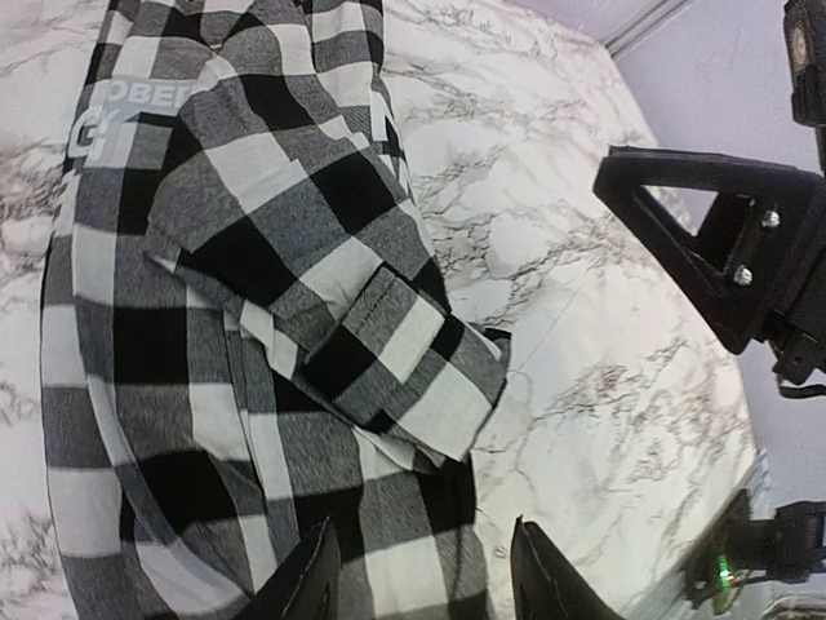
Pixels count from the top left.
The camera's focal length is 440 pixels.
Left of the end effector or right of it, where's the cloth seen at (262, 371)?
It's left for the cloth seen at (262, 371).
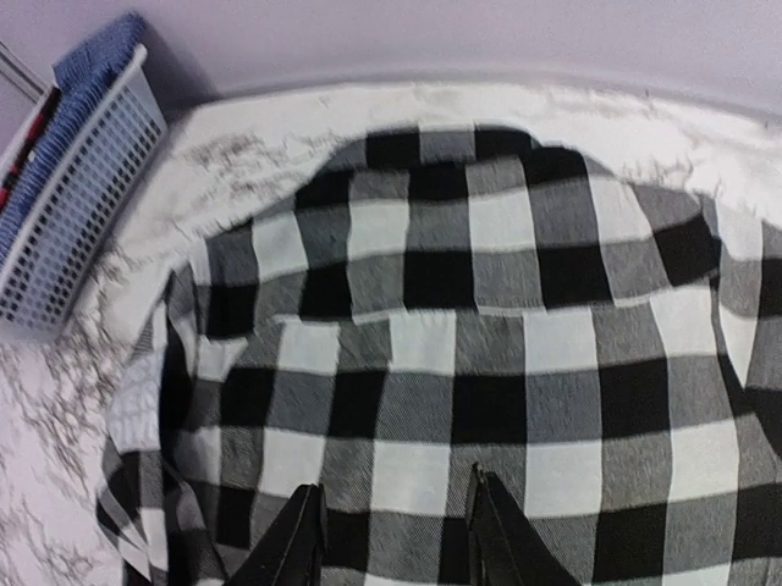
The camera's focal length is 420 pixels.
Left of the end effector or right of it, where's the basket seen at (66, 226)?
It's left for the basket seen at (66, 226).
